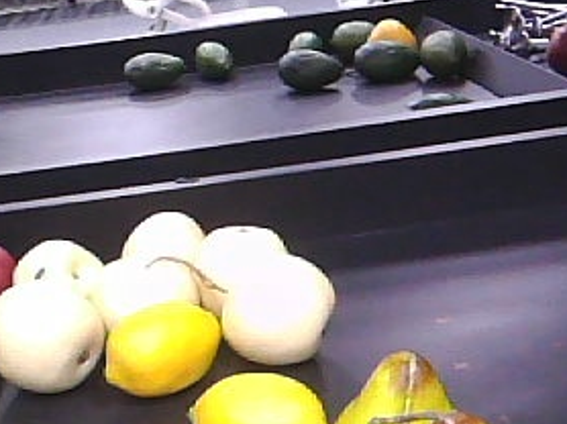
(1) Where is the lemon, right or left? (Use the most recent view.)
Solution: Left.
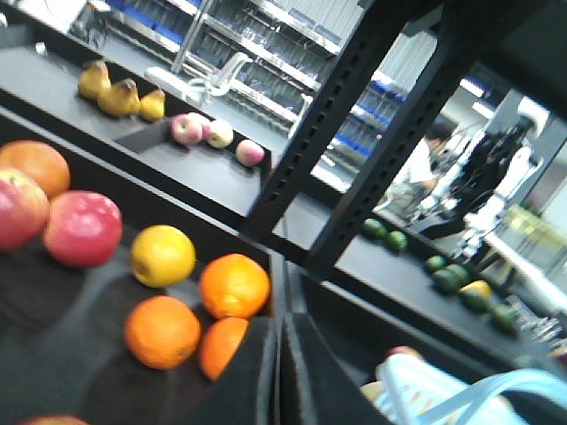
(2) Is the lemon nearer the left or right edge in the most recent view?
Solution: Left.
